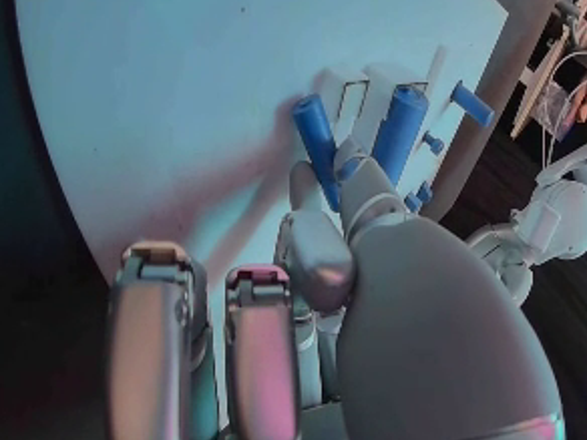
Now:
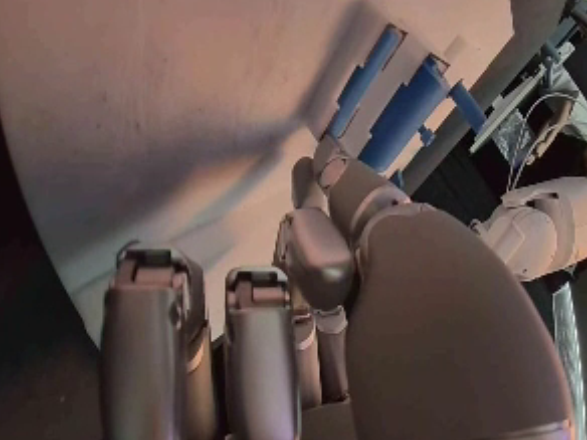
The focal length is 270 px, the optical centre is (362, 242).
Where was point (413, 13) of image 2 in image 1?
[378, 54]
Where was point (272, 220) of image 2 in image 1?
hidden
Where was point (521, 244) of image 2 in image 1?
[558, 224]
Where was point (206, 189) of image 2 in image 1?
[240, 251]
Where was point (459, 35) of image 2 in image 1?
[440, 45]
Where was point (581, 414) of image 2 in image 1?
out of view
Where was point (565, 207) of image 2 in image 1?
out of view
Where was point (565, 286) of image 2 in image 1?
out of view
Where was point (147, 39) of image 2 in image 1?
[169, 170]
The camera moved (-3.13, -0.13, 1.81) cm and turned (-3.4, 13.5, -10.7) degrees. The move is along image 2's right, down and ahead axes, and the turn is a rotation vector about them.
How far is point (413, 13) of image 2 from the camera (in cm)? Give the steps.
Same point in image 1: (378, 54)
Lens distortion: too large to triangulate
Depth ~ 11.3 cm
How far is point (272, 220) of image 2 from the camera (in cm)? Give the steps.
Same point in image 1: hidden, so can't triangulate
Depth ~ 17.8 cm
